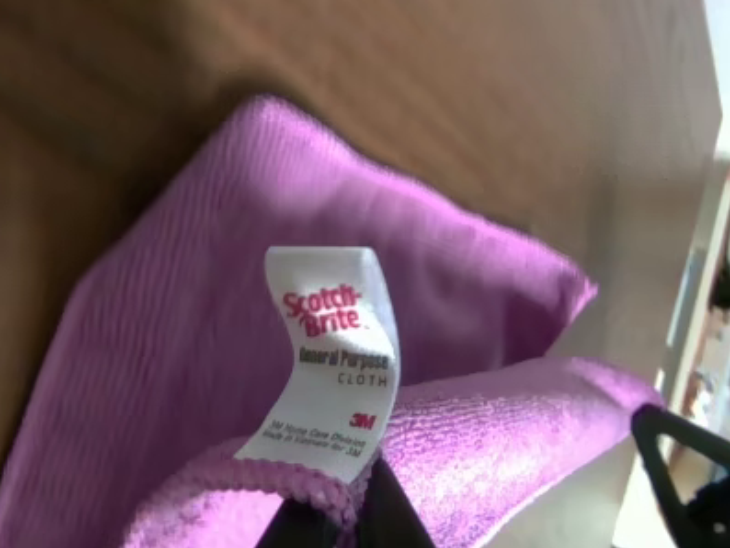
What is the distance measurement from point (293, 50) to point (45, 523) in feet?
0.455

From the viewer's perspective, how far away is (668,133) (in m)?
0.617

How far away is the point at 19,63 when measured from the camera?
4.48 inches

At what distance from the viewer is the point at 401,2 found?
0.688 feet

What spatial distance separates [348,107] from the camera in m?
0.197

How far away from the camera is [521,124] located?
0.314m

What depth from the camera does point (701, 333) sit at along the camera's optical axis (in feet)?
3.943

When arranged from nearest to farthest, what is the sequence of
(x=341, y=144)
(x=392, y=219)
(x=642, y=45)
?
1. (x=341, y=144)
2. (x=392, y=219)
3. (x=642, y=45)

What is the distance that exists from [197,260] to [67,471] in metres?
0.059

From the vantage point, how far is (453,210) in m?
0.263

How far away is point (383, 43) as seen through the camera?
20.6 cm

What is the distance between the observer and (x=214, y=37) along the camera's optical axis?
0.490ft

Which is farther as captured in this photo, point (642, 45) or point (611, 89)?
point (642, 45)

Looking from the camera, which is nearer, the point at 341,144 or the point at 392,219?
the point at 341,144

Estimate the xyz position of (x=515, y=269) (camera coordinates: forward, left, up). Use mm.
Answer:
(325, -81, 2)

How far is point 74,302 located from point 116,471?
4.5cm

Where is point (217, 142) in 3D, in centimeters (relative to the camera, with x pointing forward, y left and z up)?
(15.4, 3.8, 3.4)

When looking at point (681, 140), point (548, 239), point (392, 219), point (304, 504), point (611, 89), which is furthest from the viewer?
point (681, 140)

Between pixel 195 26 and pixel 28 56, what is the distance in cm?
4.3

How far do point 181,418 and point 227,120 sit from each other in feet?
0.266

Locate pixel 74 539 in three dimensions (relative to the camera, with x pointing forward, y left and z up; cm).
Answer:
(13.9, 7.0, -6.4)

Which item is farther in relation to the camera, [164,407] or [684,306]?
[684,306]
